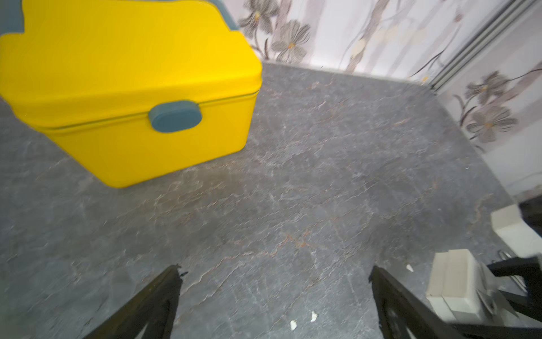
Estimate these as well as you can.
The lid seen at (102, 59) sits 20.8cm from the gripper's fingertips.
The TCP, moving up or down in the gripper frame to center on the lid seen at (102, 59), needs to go 9.2cm up.
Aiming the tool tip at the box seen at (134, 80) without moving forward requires 11.8cm left and 7.7cm up.
